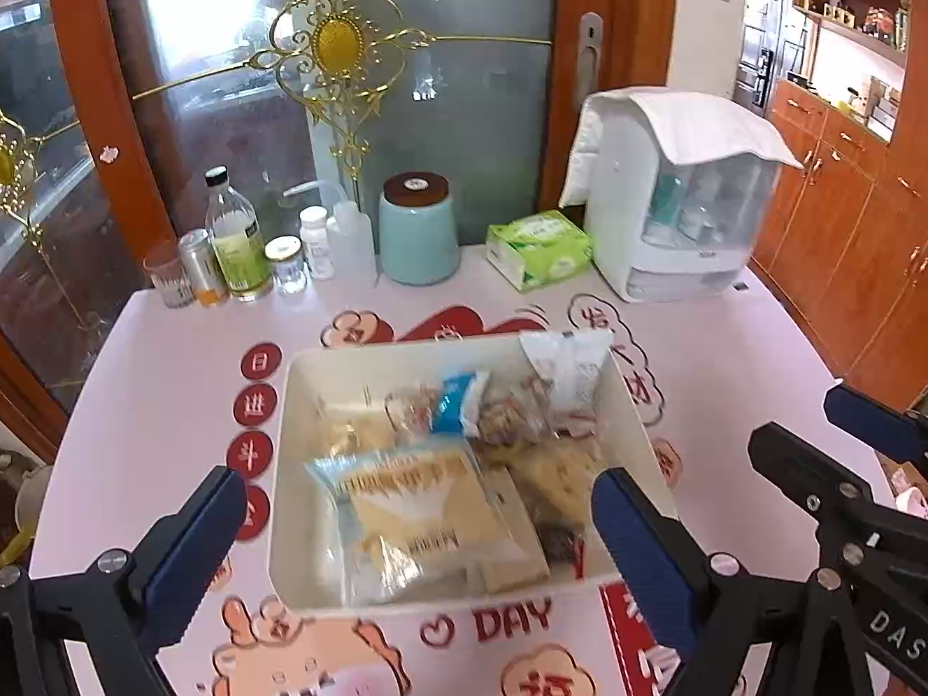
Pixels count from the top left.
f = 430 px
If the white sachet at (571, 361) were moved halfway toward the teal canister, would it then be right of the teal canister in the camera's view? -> yes
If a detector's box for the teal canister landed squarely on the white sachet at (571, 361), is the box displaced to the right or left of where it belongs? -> right
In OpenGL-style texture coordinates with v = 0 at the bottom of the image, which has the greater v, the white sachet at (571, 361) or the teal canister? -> the teal canister
